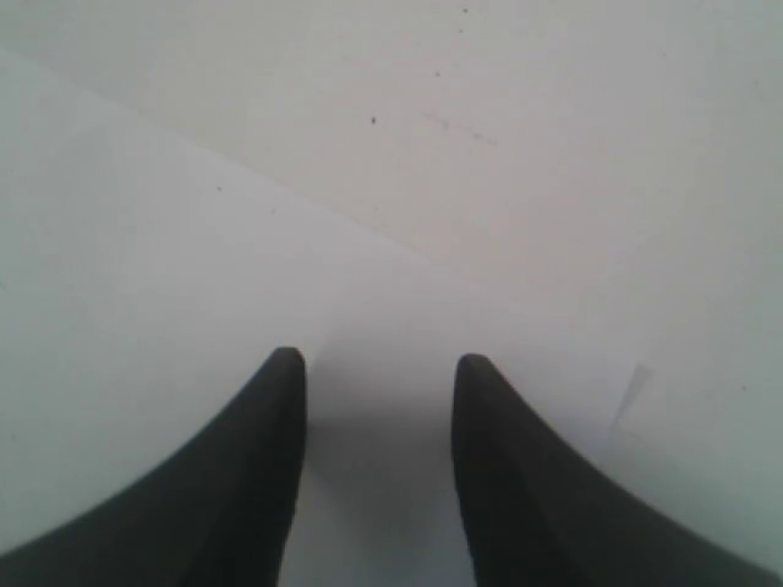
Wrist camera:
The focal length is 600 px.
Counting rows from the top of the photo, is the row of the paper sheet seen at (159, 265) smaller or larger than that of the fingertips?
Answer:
The row number is smaller for the paper sheet seen at (159, 265).
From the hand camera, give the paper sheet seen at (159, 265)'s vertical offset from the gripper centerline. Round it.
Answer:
Moving 2 cm up aligns it.
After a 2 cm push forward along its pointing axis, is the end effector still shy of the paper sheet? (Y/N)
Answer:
Y
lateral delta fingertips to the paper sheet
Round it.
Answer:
It's 5 cm left.
